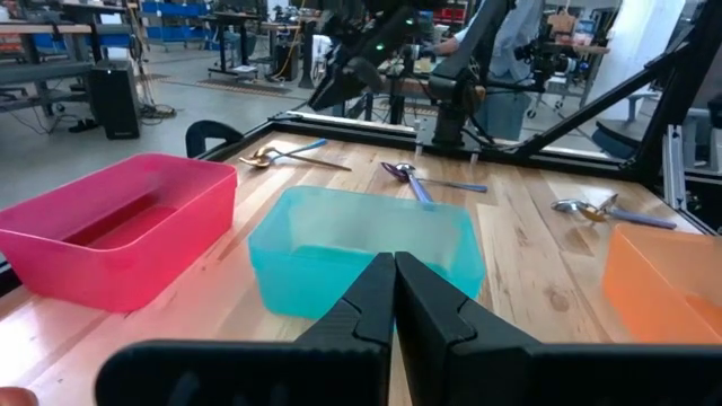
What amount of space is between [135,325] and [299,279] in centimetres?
13.4

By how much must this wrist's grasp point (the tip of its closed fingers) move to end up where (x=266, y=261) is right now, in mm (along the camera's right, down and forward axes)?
(-88, 25, 184)

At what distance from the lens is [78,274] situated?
0.930 ft

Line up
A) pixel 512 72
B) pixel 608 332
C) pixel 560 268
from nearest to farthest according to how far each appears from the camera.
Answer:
pixel 608 332, pixel 560 268, pixel 512 72

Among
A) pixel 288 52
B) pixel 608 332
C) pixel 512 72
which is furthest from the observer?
pixel 288 52

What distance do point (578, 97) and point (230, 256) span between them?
18.776 feet

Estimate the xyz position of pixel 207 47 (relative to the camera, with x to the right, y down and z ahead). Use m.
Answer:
(-2.560, -2.591, 5.940)

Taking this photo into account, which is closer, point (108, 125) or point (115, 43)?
point (108, 125)

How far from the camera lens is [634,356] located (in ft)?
0.115

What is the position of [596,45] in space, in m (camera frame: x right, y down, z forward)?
(2.831, -1.955, 4.402)

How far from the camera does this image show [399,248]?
0.414m

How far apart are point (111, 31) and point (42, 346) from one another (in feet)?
14.632

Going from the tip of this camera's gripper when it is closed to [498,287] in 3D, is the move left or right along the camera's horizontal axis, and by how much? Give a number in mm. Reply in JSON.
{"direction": "right", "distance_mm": 126}

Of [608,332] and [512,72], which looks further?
[512,72]

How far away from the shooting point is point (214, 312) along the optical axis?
30.7 cm

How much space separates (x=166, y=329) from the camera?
11.31 inches

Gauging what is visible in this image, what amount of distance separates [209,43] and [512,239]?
6.603 meters

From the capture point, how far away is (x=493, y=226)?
481 mm

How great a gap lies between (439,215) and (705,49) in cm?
54.9

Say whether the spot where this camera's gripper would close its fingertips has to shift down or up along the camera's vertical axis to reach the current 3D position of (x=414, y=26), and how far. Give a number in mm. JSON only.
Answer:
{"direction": "up", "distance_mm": 294}

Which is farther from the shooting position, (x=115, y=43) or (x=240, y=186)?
(x=115, y=43)

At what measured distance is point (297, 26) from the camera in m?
5.465

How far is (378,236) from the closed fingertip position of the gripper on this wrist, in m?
0.302

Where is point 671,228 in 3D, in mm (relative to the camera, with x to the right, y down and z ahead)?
(437, 31, 512)

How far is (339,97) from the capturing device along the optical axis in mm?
557

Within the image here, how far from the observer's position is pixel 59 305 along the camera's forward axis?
0.299 metres

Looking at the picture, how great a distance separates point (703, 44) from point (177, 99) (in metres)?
4.757
